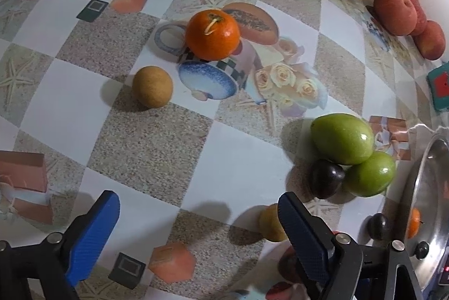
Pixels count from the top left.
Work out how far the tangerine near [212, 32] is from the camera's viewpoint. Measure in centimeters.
~12.5cm
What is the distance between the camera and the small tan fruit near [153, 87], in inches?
~4.8in
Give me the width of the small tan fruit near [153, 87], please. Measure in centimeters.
~2.4cm
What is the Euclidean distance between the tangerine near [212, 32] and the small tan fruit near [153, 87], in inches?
~2.0in
